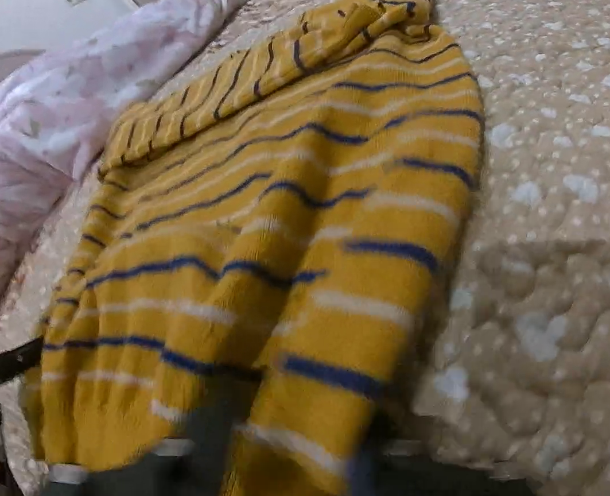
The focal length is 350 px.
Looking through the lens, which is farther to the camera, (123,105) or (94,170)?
(123,105)

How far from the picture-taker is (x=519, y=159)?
0.132 m

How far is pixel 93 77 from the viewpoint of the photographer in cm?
59.9

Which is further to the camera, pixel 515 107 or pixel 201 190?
pixel 201 190

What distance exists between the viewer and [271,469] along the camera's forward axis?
9.5 centimetres

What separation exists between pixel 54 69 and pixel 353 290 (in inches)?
32.69

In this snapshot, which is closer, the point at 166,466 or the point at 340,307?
the point at 166,466

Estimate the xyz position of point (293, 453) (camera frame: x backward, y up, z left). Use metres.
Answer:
(-0.094, -0.061, 0.003)

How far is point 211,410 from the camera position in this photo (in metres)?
0.093

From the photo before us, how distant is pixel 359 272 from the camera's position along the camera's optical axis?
11.4 centimetres

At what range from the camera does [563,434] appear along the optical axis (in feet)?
0.237

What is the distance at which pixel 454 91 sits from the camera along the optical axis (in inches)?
6.61

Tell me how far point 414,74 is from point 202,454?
223mm

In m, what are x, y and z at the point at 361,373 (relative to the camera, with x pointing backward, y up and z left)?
(-0.097, -0.036, -0.017)

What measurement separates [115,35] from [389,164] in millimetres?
827

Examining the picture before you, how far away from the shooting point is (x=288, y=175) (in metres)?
0.158

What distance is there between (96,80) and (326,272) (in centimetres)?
75.5

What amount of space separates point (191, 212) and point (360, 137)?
12.0 cm

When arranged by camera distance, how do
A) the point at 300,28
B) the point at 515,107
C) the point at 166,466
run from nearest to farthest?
the point at 166,466
the point at 515,107
the point at 300,28

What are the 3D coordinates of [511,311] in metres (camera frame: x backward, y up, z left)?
(-0.101, -0.019, -0.068)

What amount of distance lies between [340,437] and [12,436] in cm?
37.2

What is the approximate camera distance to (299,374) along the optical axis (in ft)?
0.346

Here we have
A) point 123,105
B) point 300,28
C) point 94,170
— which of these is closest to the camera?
point 300,28
